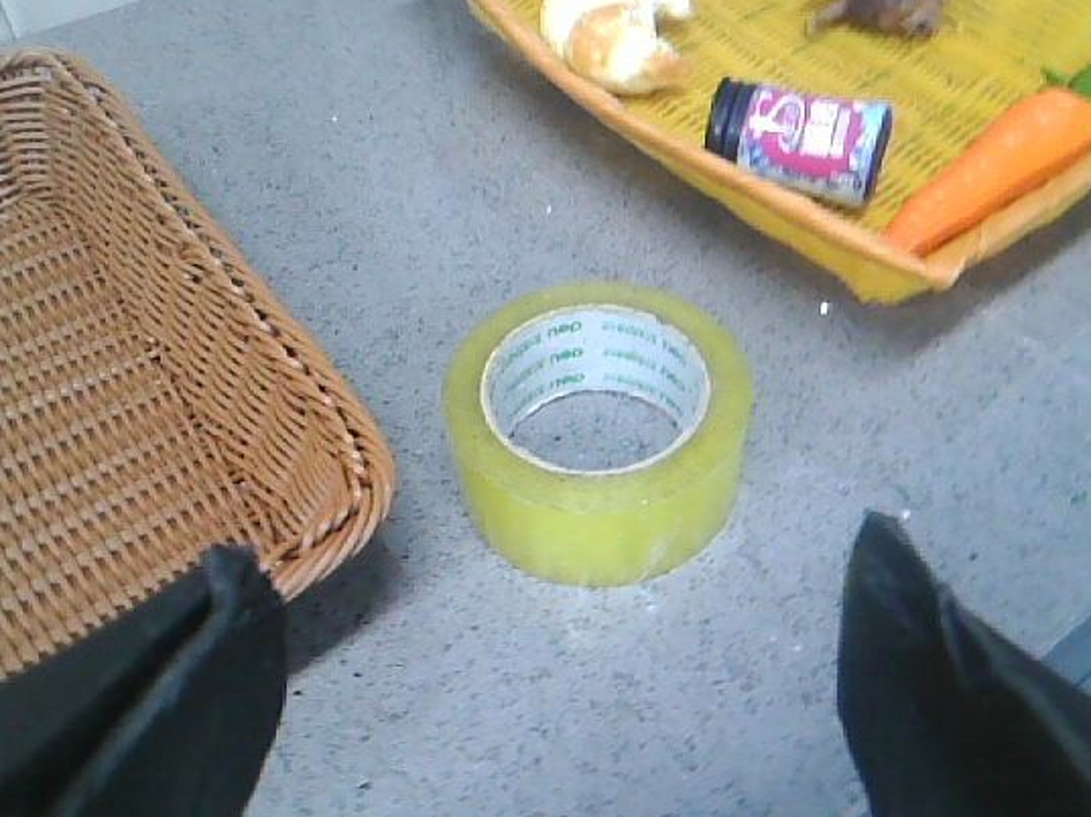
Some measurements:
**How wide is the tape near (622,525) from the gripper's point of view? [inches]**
4.0 in

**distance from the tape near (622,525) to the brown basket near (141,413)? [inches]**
8.0 in

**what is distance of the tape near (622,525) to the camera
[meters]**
0.326 m

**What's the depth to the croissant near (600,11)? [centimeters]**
51.1 cm

